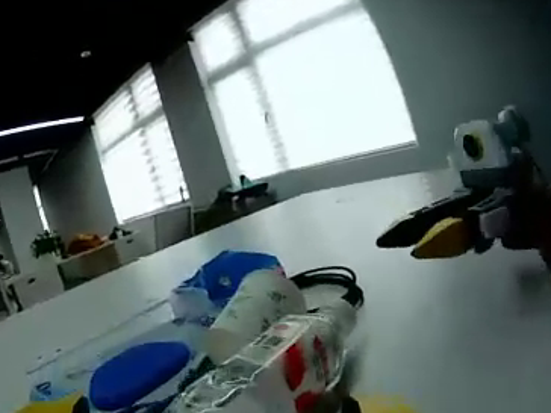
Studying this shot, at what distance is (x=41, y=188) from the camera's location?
4.88 meters

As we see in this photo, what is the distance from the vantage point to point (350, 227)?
2.445ft

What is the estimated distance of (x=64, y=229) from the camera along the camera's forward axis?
15.847 ft

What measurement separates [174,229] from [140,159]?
1673mm

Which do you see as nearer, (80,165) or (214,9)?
(214,9)

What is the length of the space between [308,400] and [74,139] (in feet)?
19.10

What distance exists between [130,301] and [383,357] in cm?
51.2

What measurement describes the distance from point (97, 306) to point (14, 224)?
5.01m

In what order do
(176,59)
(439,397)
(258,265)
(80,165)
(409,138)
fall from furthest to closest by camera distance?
1. (80,165)
2. (176,59)
3. (409,138)
4. (258,265)
5. (439,397)

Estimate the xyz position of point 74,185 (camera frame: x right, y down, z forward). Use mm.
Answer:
(-3401, -462, 4747)

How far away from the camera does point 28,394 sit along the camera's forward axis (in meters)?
0.24

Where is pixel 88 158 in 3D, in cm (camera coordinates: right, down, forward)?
(-296.8, -87.4, 453.2)

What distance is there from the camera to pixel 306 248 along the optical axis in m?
0.65

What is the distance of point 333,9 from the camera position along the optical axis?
88.29 inches

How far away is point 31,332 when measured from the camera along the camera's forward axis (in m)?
0.50

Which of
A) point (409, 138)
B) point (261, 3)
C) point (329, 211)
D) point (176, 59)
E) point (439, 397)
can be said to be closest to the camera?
point (439, 397)

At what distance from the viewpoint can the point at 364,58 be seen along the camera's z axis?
223.3 centimetres

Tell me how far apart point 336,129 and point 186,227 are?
60.57 inches

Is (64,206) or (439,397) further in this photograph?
(64,206)

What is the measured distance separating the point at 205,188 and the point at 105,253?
1254 mm

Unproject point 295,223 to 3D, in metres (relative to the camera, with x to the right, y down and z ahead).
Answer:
(0.064, 0.051, 1.004)

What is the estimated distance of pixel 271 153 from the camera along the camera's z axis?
9.493 ft

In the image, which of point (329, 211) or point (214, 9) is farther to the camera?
point (214, 9)
